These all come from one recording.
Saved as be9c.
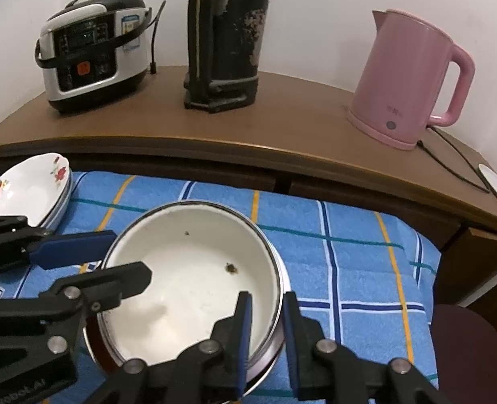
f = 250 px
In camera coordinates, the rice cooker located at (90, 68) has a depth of 11.5 inches.
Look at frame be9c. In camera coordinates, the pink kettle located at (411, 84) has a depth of 11.3 inches.
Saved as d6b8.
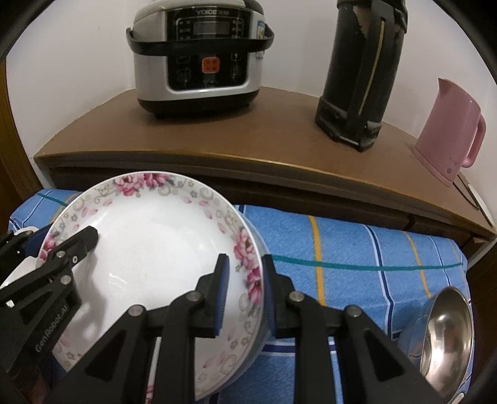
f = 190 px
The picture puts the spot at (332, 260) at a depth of 6.5 inches.
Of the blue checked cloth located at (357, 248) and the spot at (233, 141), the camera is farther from the spot at (233, 141).
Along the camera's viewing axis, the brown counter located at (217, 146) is 7.8 inches out.
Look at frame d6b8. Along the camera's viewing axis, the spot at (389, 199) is 7.4 inches out.
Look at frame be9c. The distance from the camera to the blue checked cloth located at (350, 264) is 9.0 inches.
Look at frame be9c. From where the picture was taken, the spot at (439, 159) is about 14.6 inches away.
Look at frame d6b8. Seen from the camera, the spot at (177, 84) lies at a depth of 7.4 inches.
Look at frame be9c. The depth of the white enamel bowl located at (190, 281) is 6.5 inches.
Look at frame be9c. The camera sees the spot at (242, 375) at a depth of 2.6 inches.
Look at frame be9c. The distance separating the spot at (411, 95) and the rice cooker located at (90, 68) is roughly 19.9 inches.
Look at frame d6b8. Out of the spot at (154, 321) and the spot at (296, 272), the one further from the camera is the spot at (296, 272).
